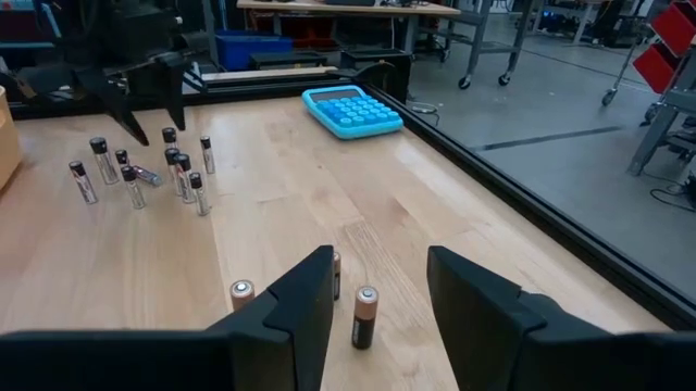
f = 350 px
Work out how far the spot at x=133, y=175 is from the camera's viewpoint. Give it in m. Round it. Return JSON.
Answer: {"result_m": 0.33}
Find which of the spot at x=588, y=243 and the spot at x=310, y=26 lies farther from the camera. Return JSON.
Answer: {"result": "spot at x=310, y=26"}
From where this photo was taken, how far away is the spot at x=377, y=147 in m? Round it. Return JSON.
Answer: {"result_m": 0.48}
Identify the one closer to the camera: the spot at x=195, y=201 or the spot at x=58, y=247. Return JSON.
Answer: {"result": "spot at x=58, y=247"}
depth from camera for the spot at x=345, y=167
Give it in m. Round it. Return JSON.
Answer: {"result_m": 0.43}
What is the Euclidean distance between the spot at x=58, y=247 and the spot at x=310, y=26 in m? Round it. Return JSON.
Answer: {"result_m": 3.18}
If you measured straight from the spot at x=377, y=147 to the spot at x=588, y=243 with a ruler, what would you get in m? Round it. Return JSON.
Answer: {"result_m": 0.27}
